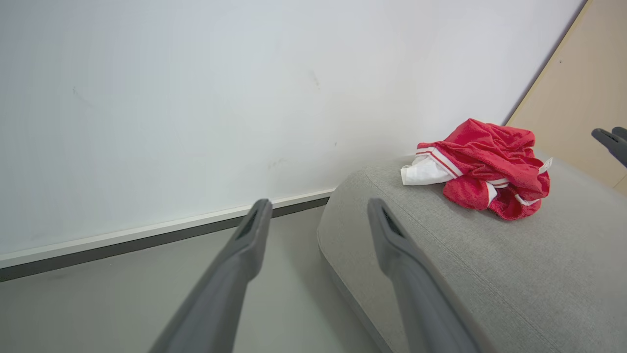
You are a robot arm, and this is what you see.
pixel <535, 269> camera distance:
33.0 centimetres.
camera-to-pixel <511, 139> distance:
41.6 centimetres.
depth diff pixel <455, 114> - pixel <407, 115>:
17.5 centimetres.
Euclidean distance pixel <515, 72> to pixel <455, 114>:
41.3 centimetres.
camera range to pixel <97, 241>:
49.8 centimetres.
